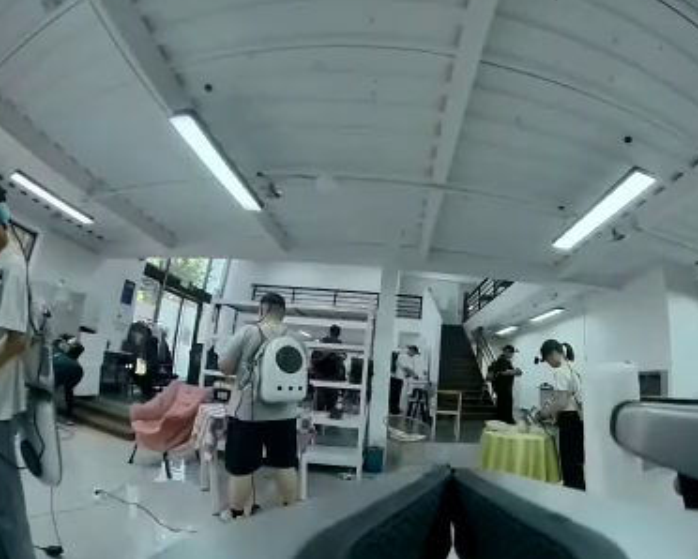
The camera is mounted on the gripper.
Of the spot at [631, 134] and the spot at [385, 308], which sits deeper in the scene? spot at [385, 308]
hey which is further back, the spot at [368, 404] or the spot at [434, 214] spot at [368, 404]
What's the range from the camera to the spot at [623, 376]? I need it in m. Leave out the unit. 0.09
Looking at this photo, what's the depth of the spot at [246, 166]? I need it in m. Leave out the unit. 2.70
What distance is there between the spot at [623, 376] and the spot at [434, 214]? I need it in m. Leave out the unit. 2.77
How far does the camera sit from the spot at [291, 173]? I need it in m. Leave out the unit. 2.73
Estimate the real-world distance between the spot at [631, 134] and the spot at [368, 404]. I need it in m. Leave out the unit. 3.66
